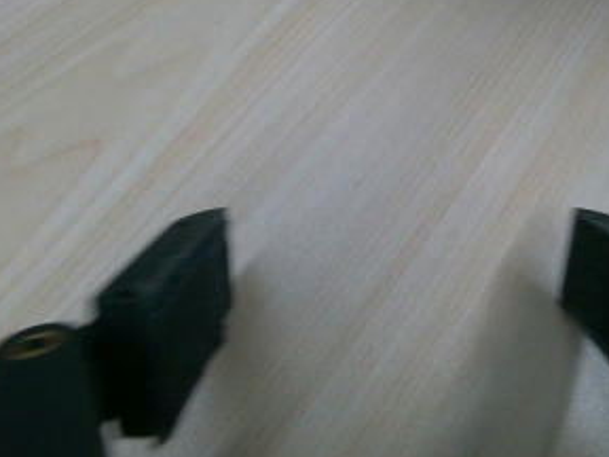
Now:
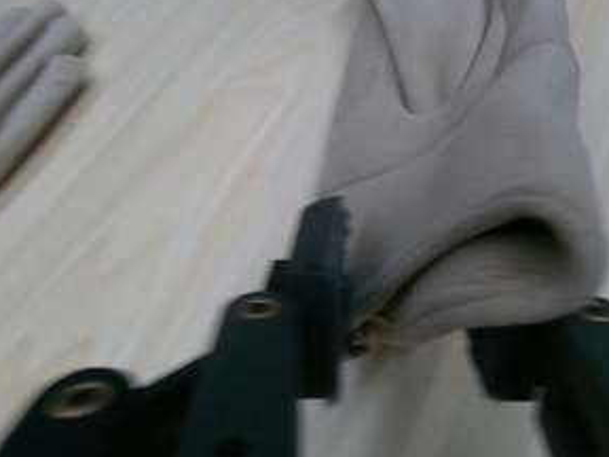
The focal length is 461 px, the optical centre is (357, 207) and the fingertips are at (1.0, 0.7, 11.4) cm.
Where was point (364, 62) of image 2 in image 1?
out of view
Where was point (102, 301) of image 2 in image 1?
[117, 104]
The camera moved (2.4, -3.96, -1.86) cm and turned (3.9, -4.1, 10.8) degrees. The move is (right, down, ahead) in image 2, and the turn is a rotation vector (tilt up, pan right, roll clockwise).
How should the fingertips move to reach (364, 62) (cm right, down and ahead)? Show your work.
In image 1: out of view, so can't triangulate
Depth by eye ~ 18.3 cm
Right of the camera = (x - centre x) * depth / focal length = (364 - 357) * 18.3 / 461 = 0.3 cm
Down from the camera = (y - centre y) * depth / focal length = (62 - 207) * 18.3 / 461 = -5.8 cm
From the fingertips = (right, down, depth) - fingertips = (0.3, -5.8, 18.3) - (1.0, 0.7, 11.4) = (-0.7, -6.5, 6.9) cm
Would the fingertips close on that exact spot? no
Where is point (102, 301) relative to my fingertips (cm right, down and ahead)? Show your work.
In image 1: (117, 104)
Lens distortion: small
Without the rotation = (117, 104) rotated by (-3.9, 4.1, -10.8) degrees = (148, 181)
Disparity in y = 181 - 301 = -120 px
Pixels from centre = 181 - 207 = -26 px
Depth = (focal length * move down - pixels from centre * move ahead) / disparity = (461 * (-3.96) - (-26) * (-1.86)) / (-120) = (-1825.56 - 48.36) / (-120) = -1873.92 / (-120) = 15.6 cm
Right of the camera = (x - centre x) * depth / focal length = (102 - 357) * 15.6 / 461 = -8.6 cm
Down from the camera = (y - centre y) * depth / focal length = (301 - 207) * 15.6 / 461 = 3.2 cm
From the fingertips = (right, down, depth) - fingertips = (-8.6, 3.2, 15.6) - (1.0, 0.7, 11.4) = (-9.6, 2.5, 4.2) cm
Would the fingertips close on that exact spot? no
